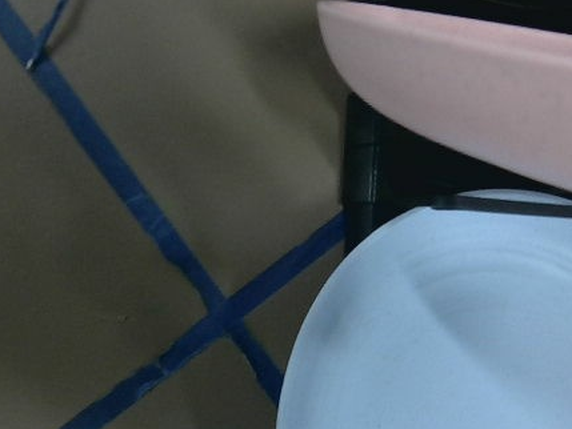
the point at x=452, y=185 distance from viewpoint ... 244mm
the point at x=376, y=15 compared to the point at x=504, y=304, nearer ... The point at x=376, y=15
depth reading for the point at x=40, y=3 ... 240mm
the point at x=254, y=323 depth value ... 252mm
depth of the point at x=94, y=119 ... 242mm
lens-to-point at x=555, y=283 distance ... 258mm
